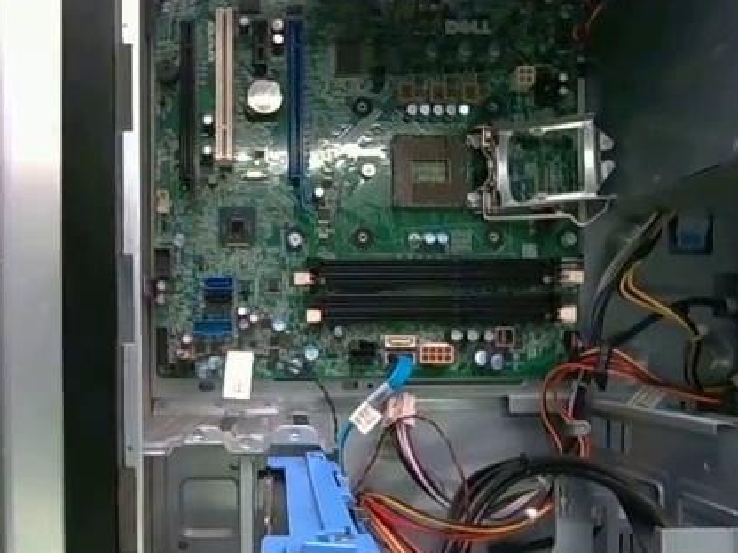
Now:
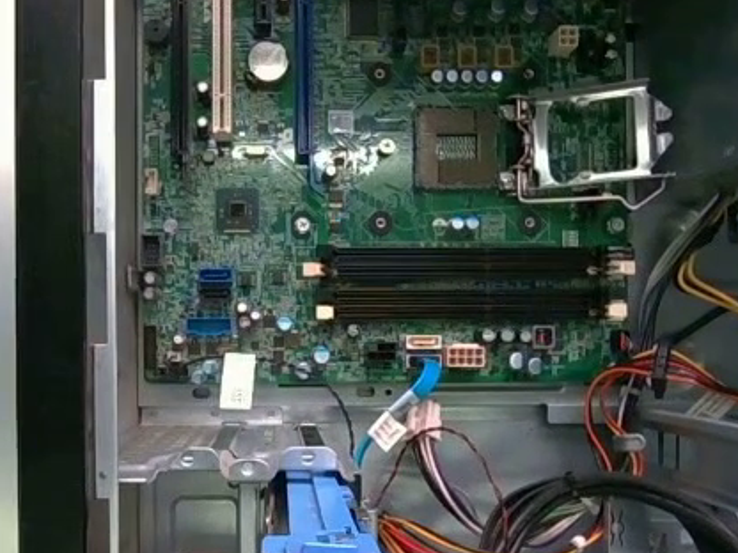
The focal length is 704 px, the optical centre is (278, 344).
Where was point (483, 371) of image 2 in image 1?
[452, 367]
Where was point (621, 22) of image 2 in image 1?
[573, 61]
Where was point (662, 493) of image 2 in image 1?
[600, 470]
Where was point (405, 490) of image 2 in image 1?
[384, 470]
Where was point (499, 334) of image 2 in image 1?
[465, 334]
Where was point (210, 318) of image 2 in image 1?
[214, 320]
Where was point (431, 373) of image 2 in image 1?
[405, 368]
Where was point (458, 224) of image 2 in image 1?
[430, 238]
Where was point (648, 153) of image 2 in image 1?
[594, 177]
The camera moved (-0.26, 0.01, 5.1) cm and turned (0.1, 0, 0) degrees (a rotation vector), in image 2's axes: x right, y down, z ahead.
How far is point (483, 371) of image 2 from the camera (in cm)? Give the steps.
Same point in image 1: (452, 367)
Lens distortion: small
With the camera's turn undone = (452, 367) rotated by (-0.1, 0, 0) degrees = (452, 368)
Parallax in x = 452 − 483 = -31 px
Pixels from centre = 452 − 278 = 174 px
Depth = (focal length × move right − pixels from centre × move ahead) / parallax = (704 × (-0.26) − 174 × 5.1) / (-31) = (-183.04 − 887.4) / (-31) = -1070.44 / (-31) = 34.5 cm
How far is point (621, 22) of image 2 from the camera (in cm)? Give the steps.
Same point in image 1: (573, 61)
Lens distortion: small
With the camera's turn undone = (573, 61) rotated by (-0.1, 0, 0) degrees = (573, 62)
Parallax in x = 573 − 621 = -48 px
Pixels from centre = 573 − 278 = 295 px
Depth = (focal length × move right − pixels from centre × move ahead) / parallax = (704 × (-0.26) − 295 × 5.1) / (-48) = (-183.04 − 1504.5) / (-48) = -1687.54 / (-48) = 35.2 cm
